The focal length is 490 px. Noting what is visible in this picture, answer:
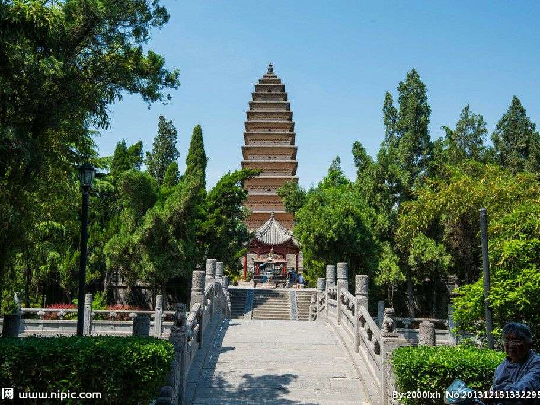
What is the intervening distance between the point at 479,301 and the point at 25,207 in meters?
6.95

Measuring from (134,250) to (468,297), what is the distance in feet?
47.8

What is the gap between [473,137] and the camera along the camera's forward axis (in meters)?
24.5

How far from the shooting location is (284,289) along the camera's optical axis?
800 inches

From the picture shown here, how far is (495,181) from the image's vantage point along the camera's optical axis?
16.0 m

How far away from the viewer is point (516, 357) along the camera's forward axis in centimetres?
330

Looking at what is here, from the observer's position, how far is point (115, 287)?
74.6 ft

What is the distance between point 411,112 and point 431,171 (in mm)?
3232

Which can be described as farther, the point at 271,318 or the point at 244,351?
the point at 271,318

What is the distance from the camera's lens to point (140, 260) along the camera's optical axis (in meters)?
19.8

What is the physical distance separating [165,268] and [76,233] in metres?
9.57

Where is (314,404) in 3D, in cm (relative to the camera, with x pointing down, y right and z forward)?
(275, 60, 671)

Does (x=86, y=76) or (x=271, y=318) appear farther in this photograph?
(x=271, y=318)

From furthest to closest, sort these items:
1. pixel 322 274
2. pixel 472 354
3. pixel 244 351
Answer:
1. pixel 322 274
2. pixel 244 351
3. pixel 472 354

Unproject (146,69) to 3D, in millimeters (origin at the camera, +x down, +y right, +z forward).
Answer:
(-2125, -1983, 7908)

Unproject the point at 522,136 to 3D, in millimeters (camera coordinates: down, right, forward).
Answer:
(-3141, 11952, 23368)

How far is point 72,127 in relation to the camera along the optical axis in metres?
7.57

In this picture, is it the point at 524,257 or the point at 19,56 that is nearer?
the point at 19,56

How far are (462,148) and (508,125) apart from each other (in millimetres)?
2413

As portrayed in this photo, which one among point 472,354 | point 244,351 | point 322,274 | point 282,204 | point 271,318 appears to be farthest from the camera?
point 282,204

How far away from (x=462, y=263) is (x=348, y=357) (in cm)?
1176

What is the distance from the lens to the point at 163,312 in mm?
15439

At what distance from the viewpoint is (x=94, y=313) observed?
16910mm
